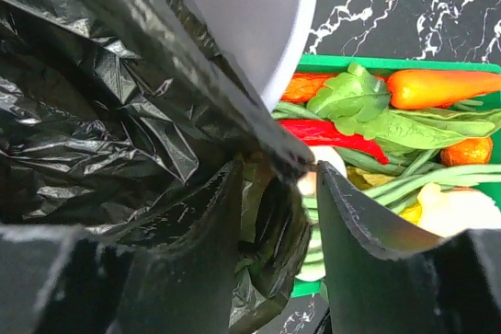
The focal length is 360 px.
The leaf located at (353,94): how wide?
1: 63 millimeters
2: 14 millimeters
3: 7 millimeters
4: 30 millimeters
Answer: 1
